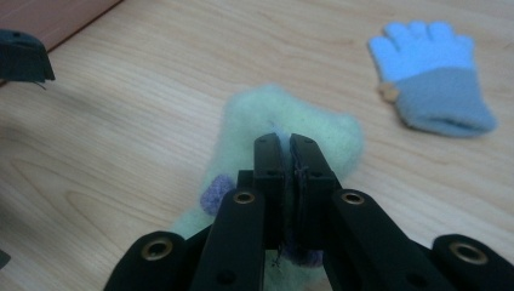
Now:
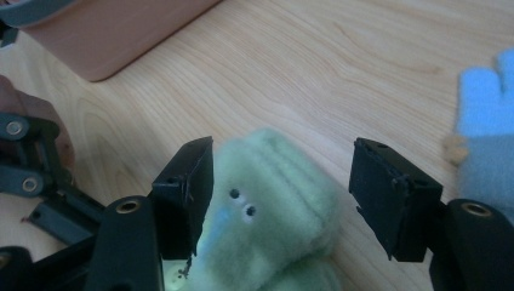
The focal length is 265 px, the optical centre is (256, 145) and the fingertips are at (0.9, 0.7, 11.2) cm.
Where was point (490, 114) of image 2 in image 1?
[399, 65]
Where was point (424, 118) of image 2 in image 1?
[358, 75]
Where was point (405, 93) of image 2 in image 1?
[337, 60]
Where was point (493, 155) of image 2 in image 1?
[416, 89]
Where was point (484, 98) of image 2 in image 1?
[391, 55]
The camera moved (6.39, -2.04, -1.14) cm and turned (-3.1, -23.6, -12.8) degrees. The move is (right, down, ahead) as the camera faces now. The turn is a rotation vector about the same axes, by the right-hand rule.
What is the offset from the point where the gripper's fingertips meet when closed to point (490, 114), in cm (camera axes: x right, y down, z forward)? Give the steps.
In image 1: (399, 65)
Lens distortion: small
Without the rotation = (399, 65) rotated by (3.1, 23.6, 12.8) degrees = (627, 75)
Parallax in x = 627 - 490 = 137 px
Pixels from centre = 627 - 256 = 371 px
Depth = (focal length * move right - pixels from centre * move ahead) / parallax = (265 * 6.39 - 371 * (-1.14)) / 137 = (1693.35 - (-422.94)) / 137 = 2116.29 / 137 = 15.4 cm
Right of the camera ~ 13.8 cm
Down from the camera ~ -1.8 cm
From the fingertips = (right, down, depth) - fingertips = (13.8, -1.8, 15.4) - (0.9, 0.7, 11.2) = (12.9, -2.5, 4.2) cm
Is that point where the fingertips would close? no
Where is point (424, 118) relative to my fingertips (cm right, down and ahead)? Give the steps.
In image 1: (358, 75)
Lens distortion: small
Without the rotation = (358, 75) rotated by (3.1, 23.6, 12.8) degrees = (543, 81)
Parallax in x = 543 - 424 = 119 px
Pixels from centre = 543 - 256 = 287 px
Depth = (focal length * move right - pixels from centre * move ahead) / parallax = (265 * 6.39 - 287 * (-1.14)) / 119 = (1693.35 - (-327.18)) / 119 = 2020.53 / 119 = 17.0 cm
Right of the camera = (x - centre x) * depth / focal length = (424 - 256) * 17.0 / 265 = 10.8 cm
Down from the camera = (y - centre y) * depth / focal length = (118 - 145) * 17.0 / 265 = -1.7 cm
From the fingertips = (right, down, depth) - fingertips = (10.8, -1.7, 17.0) - (0.9, 0.7, 11.2) = (9.9, -2.4, 5.8) cm
Is that point where the fingertips would close? no
